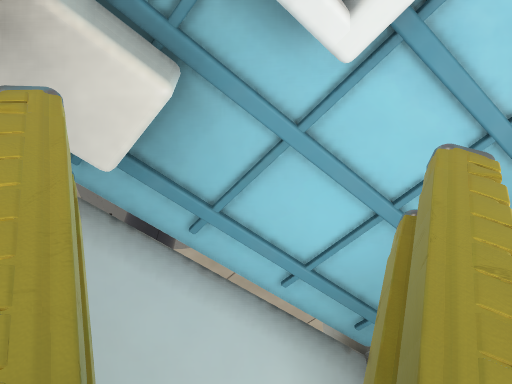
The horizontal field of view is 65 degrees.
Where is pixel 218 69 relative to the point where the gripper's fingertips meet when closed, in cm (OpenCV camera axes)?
(-2.4, -7.7, 13.5)

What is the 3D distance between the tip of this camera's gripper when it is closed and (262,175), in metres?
0.20

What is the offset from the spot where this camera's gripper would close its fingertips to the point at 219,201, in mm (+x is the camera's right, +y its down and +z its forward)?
(-30, 17, 212)

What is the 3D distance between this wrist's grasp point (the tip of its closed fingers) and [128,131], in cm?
15.2

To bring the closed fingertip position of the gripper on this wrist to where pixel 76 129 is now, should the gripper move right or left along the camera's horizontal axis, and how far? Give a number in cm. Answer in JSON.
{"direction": "left", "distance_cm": 11.8}

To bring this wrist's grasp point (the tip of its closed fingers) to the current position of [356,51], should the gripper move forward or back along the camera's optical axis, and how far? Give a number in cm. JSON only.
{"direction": "forward", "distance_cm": 8.0}

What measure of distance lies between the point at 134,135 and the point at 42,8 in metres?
0.09

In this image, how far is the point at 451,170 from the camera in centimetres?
12.3

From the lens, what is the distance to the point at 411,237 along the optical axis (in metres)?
0.14

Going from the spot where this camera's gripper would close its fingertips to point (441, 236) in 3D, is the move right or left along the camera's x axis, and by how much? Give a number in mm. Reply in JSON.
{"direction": "right", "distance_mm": 48}

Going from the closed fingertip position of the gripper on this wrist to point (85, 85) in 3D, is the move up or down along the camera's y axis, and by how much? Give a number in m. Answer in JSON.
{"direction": "up", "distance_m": 0.058}

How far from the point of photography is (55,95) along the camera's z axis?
0.408 ft

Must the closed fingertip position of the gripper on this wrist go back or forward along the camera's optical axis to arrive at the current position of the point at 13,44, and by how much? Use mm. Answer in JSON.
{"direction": "forward", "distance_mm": 88}

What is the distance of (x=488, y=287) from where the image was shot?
0.08 m

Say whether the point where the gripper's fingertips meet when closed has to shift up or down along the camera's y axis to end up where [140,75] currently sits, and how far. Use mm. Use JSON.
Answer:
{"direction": "up", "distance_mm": 63}

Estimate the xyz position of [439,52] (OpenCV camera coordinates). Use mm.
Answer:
(125, -95, 273)

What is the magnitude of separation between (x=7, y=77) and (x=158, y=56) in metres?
0.09

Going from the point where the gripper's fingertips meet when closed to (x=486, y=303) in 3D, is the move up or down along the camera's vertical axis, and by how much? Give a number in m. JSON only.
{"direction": "down", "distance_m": 0.031}

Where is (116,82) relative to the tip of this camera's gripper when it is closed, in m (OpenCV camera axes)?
(-0.084, -0.059, 0.102)

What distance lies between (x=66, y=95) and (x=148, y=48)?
60 millimetres
